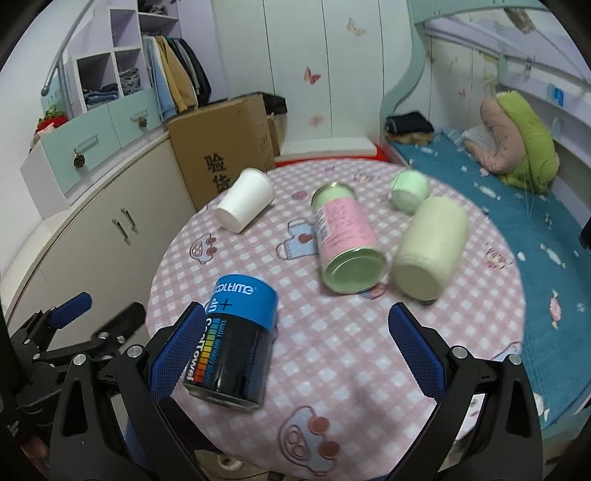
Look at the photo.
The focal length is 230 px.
- In this photo, does the spot at [266, 349] lie less than 94 millimeters from the point the shot was taken from? Return a boolean.
- false
- How far off is the spot at [182, 279] from whoever took this picture? Reply in plain English.
- The spot at [182, 279] lies at roughly 293 millimeters from the camera.
- Determine whether the spot at [201, 69] or the spot at [156, 308] is closer to the camera. Reply in plain English.
- Looking at the spot at [201, 69] and the spot at [156, 308], what sits nearer the lens is the spot at [156, 308].
- Identify the one closer to the camera: the spot at [177, 191] or the spot at [397, 244]. Reply in plain English.
- Out of the spot at [177, 191] and the spot at [397, 244], closest to the camera is the spot at [397, 244].
- Give the depth of the spot at [152, 220] relative to the camera. Reply in plain English.
- The depth at the spot at [152, 220] is 884 millimeters.
